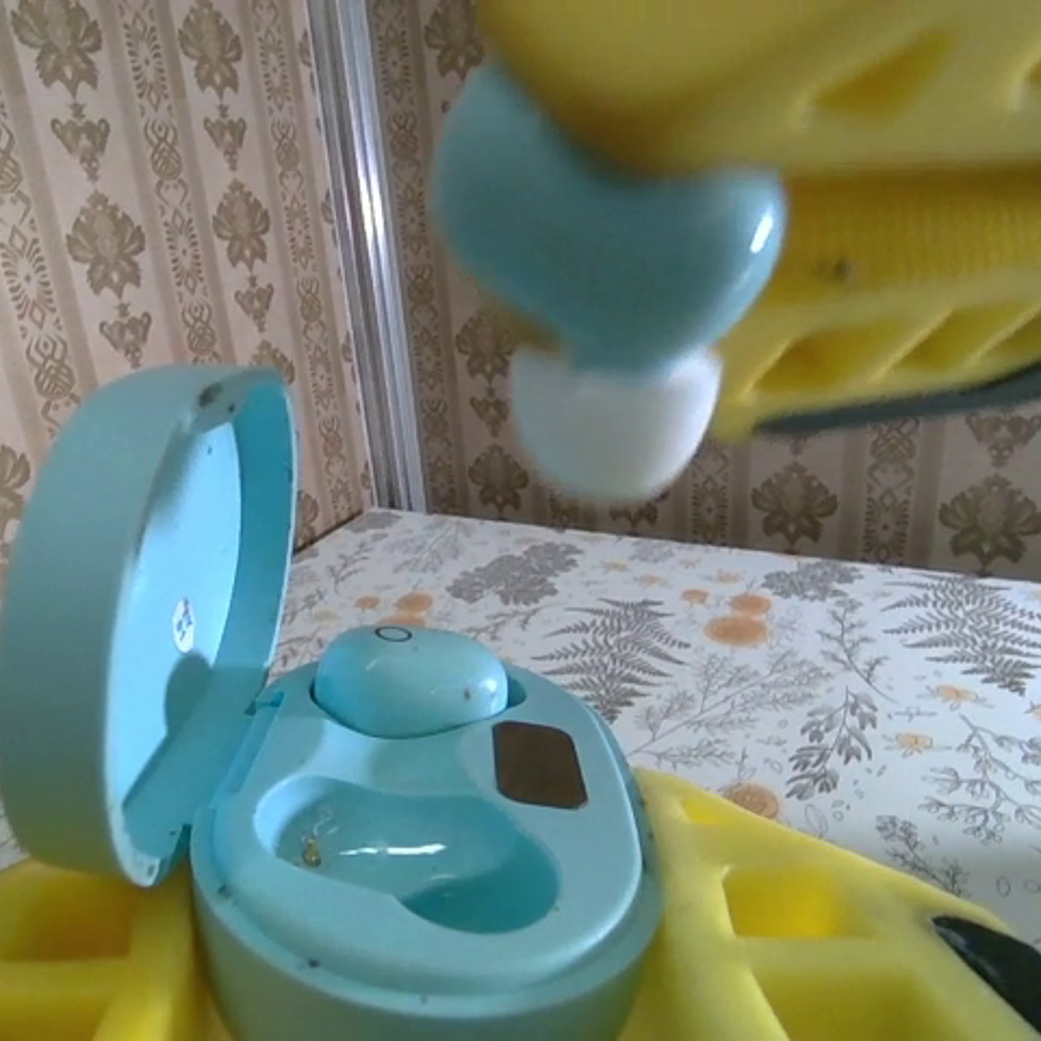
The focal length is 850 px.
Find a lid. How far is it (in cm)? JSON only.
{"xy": [100, 770], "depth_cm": 5.3}
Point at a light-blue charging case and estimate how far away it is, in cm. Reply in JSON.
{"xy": [387, 898], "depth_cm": 6.1}
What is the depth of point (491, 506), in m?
0.884
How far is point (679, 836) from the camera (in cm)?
7.3
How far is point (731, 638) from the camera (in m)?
0.565
